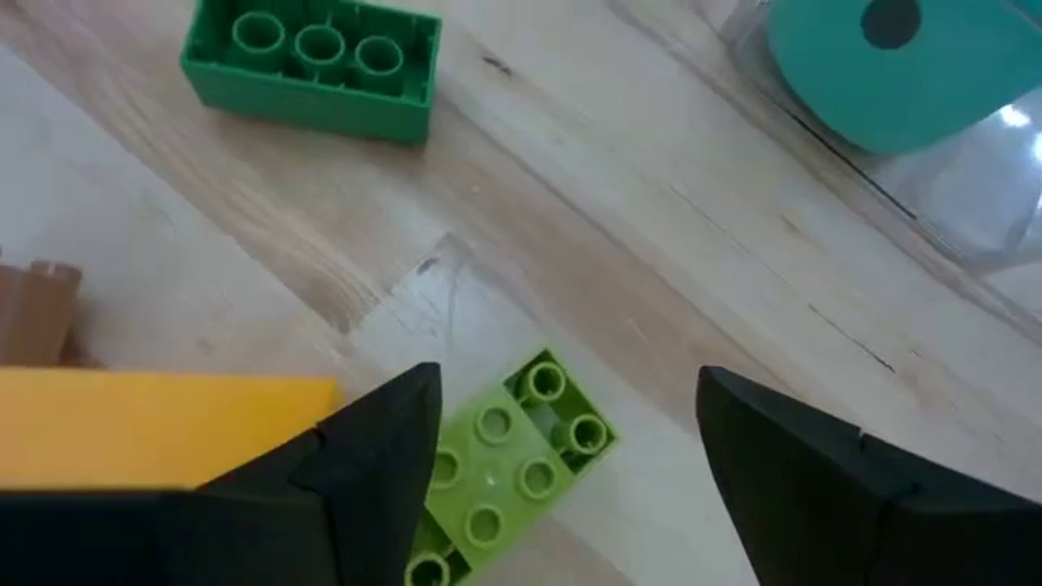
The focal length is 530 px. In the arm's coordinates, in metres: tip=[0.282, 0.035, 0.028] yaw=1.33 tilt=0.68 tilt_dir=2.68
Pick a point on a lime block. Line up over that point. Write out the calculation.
Lime block: pixel (497, 472)
Where the gripper would land: (545, 397)
Offset right in the image ~ -0.012 m
Offset up in the image ~ -0.018 m
Image right, in the arm's axes = (cos(yaw), sin(yaw)) = (cos(1.33), sin(1.33)) = (0.238, 0.971)
Image up, in the arm's axes = (-sin(yaw), cos(yaw)) = (-0.971, 0.238)
Move = offset right * image right + offset up * image up = -0.012 * (0.238, 0.971) + (-0.018) * (-0.971, 0.238) = (0.015, -0.016) m
Target = tip + move = (0.282, 0.035) + (0.015, -0.016) = (0.297, 0.019) m
Distance to move = sqrt(0.015**2 + (-0.016)**2) = 0.022 m
Lined up before the move (within 0.02 m)? 0.022 >= 0.02, so no
